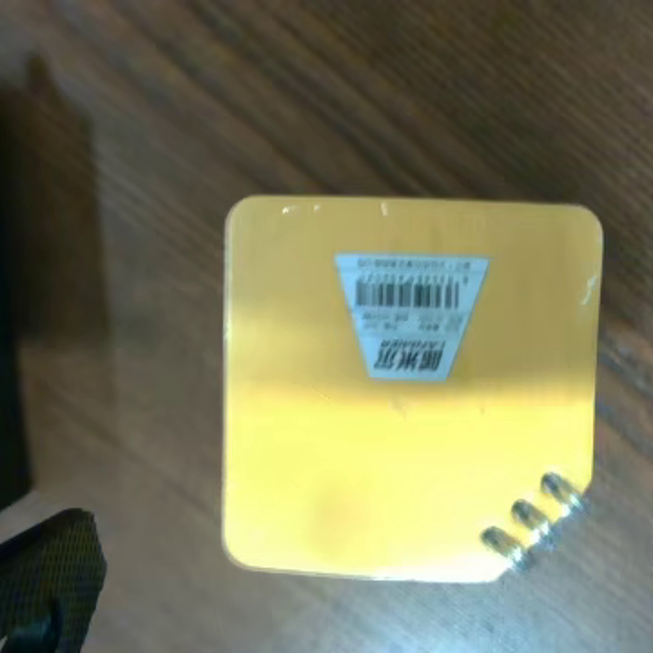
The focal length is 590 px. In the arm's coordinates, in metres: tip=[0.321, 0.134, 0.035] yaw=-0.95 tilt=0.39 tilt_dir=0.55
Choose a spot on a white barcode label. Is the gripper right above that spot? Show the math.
White barcode label: pixel (410, 292)
Spot straight below the gripper: (378, 485)
Gap right in the image ~ 0.006 m
Gap up in the image ~ 0.040 m
Image right, in the arm's axes = (cos(yaw), sin(yaw)) = (cos(-0.95), sin(-0.95)) = (0.582, -0.813)
Image up, in the arm's axes = (-sin(yaw), cos(yaw)) = (0.813, 0.582)
Move = gap right * image right + gap up * image up = 0.006 * (0.582, -0.813) + 0.040 * (0.813, 0.582) = (0.036, 0.018) m
Goal = tip + move = (0.321, 0.134) + (0.036, 0.018) = (0.357, 0.152) m
Distance to move = sqrt(0.036**2 + 0.018**2) = 0.040 m
Lined up (within 0.02 m)? 0.040 >= 0.02, so no
